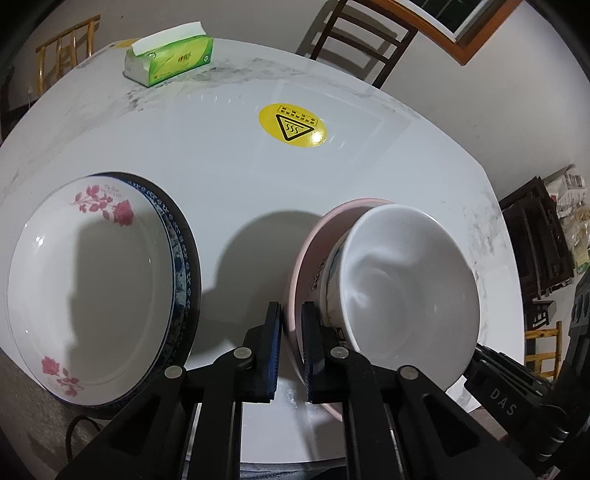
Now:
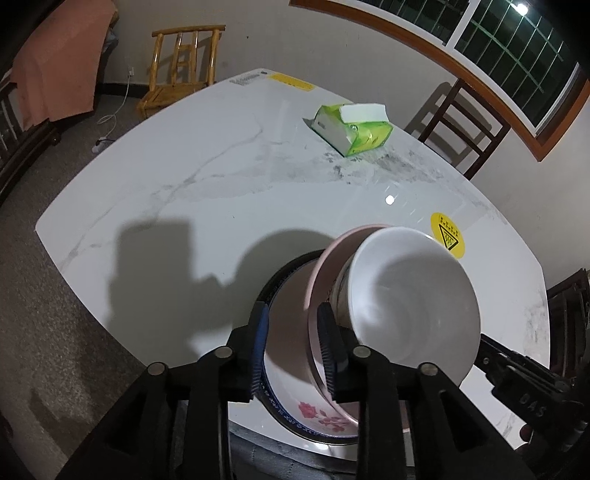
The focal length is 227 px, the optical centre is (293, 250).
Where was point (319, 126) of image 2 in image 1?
[128, 71]
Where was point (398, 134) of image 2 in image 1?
[245, 47]
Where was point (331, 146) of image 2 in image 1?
[138, 84]
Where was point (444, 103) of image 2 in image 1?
[331, 18]
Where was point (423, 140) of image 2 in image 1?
[314, 59]
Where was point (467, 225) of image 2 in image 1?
[339, 112]
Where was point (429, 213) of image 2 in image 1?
[259, 106]
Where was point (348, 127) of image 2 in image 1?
[144, 57]
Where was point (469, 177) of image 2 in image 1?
[377, 88]
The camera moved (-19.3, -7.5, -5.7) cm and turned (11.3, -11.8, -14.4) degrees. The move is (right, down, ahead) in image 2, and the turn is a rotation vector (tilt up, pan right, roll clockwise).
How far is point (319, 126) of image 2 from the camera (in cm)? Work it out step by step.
Match in image 1: (128, 71)
Lens distortion: too large to triangulate
Depth by eye ≈ 37.0 cm
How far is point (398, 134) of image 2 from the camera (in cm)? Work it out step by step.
Match in image 1: (245, 47)
Lens distortion: too large to triangulate
Depth by eye ≈ 49.6 cm
